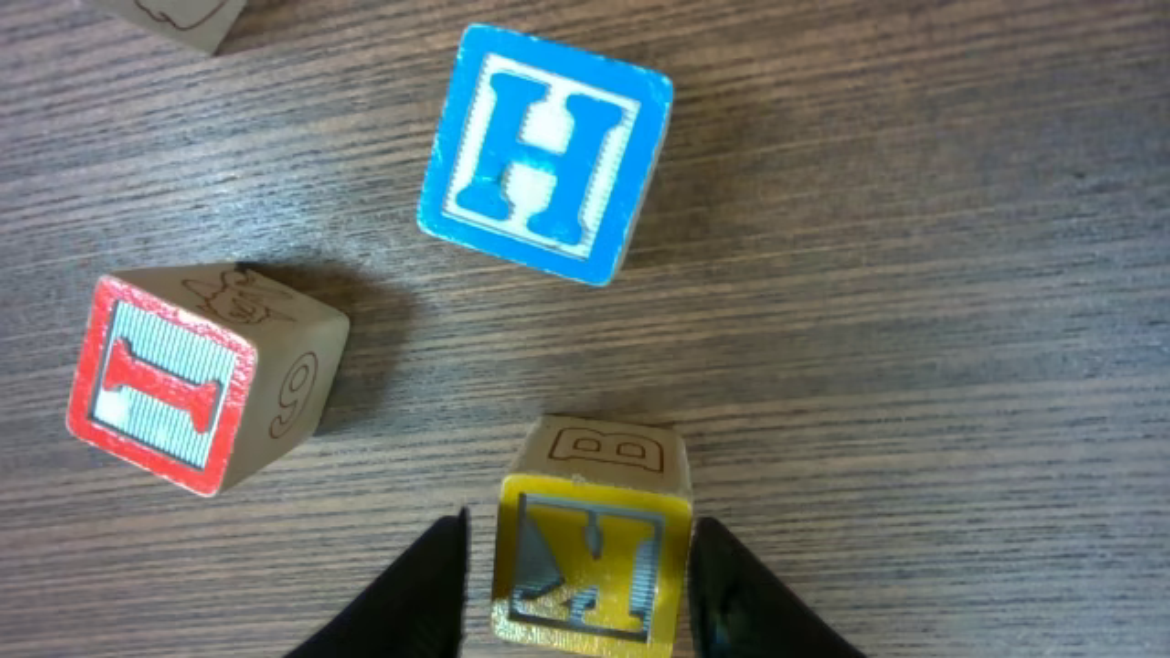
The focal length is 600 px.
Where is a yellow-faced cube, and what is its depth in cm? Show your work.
Location: (595, 496)
Edges: (497, 526), (688, 548)
Apparent span = √((688 - 497)² + (548 - 526)²) = 192 px
Physical span ≈ 3.0 cm
Distance from the camera = focal length · physical span / apparent span = 600 · 3.0 / 192 = 9.4 cm
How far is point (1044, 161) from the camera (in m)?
0.105
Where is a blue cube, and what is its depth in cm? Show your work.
Location: (554, 121)
Edges: (514, 260), (574, 49)
Apparent span = √((574 - 514)² + (260 - 49)²) = 219 px
Physical span ≈ 3.1 cm
Distance from the camera = focal length · physical span / apparent span = 600 · 3.1 / 219 = 8.5 cm
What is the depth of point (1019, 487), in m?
0.115
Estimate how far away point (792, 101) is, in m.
0.109
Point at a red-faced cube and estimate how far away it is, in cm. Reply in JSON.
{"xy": [212, 346], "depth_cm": 9.7}
